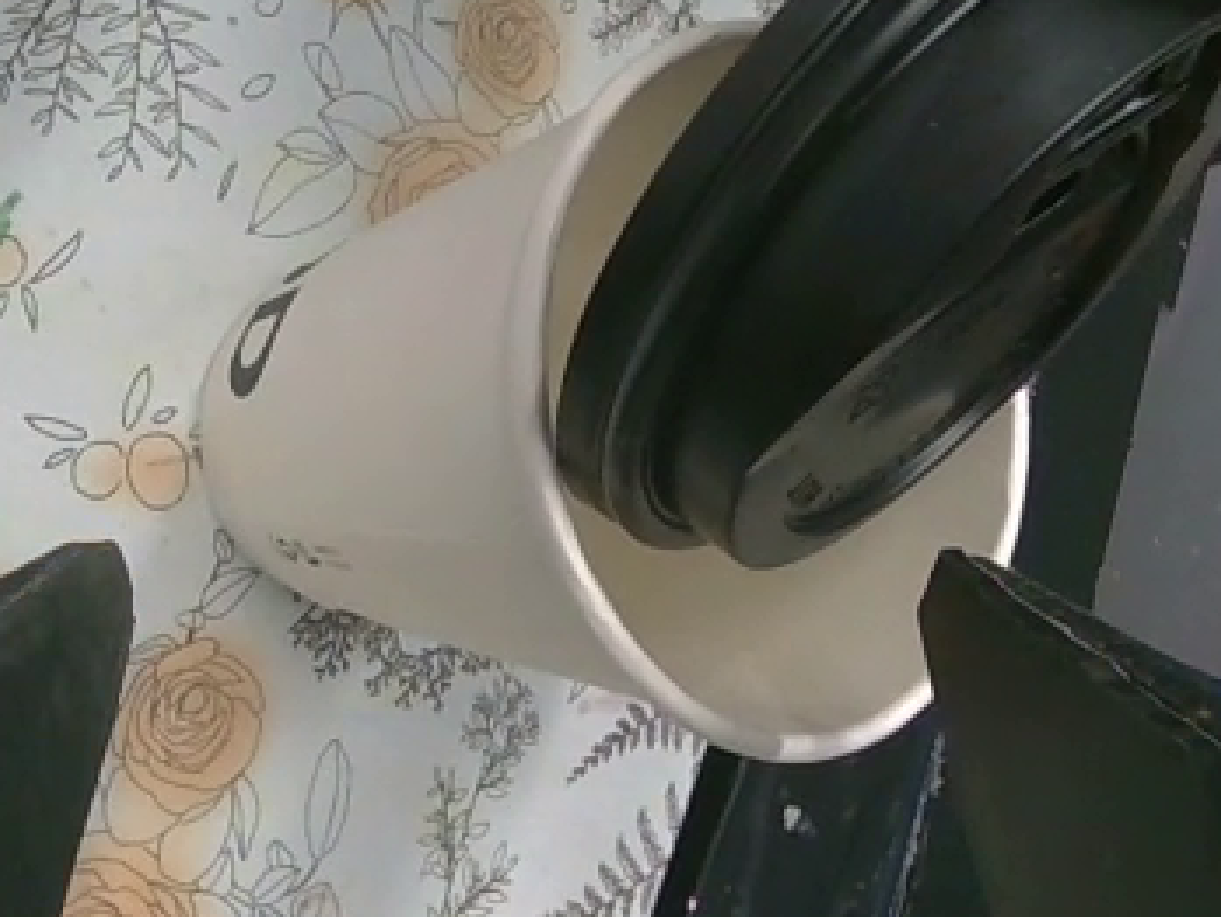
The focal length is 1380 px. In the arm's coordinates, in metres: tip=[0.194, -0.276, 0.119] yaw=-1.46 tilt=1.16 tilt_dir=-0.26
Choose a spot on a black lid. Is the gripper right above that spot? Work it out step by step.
Black lid: pixel (960, 124)
Where the gripper would land: (526, 581)
Error right in the image ≈ 0.006 m
Error up in the image ≈ 0.039 m
Image right, in the arm's axes = (cos(yaw), sin(yaw)) = (cos(-1.46), sin(-1.46)) = (0.111, -0.994)
Image up, in the arm's axes = (-sin(yaw), cos(yaw)) = (0.994, 0.111)
Move = error right × image right + error up × image up = 0.006 × (0.111, -0.994) + 0.039 × (0.994, 0.111) = (0.039, -0.002) m
New position = tip + move = (0.194, -0.276) + (0.039, -0.002) = (0.233, -0.278) m
Length of the move = √(0.039² + (-0.002)²) = 0.039 m
Lined up (within 0.02 m)? 0.039 ≥ 0.02, so no
